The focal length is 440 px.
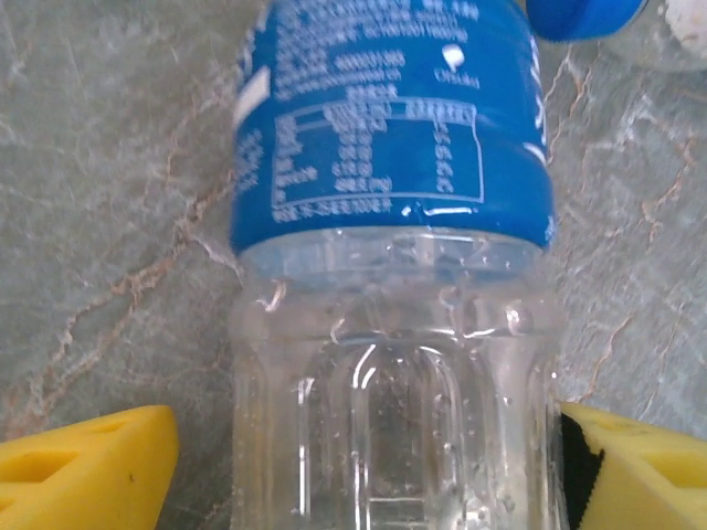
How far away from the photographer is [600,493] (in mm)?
69

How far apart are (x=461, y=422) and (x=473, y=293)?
0.02 metres

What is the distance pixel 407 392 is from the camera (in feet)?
0.22

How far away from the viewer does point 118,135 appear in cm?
11.6

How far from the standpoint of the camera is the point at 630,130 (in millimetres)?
151

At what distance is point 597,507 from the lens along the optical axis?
0.07 meters

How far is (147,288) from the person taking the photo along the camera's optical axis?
0.11m

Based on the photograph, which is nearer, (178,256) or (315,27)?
(315,27)

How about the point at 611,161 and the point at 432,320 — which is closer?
the point at 432,320

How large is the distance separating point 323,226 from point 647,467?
2.41 inches

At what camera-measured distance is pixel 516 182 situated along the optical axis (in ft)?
0.24

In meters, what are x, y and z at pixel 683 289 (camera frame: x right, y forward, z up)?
(0.111, 0.143, -0.008)

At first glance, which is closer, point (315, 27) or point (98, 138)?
point (315, 27)

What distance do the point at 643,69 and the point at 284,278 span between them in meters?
0.16

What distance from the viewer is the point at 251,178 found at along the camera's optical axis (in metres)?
0.08

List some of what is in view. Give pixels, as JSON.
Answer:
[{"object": "clear bottle", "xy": [386, 364]}]

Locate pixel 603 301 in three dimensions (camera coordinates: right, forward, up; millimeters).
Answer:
(81, 136, -11)

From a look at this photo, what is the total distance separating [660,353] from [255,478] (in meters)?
0.13
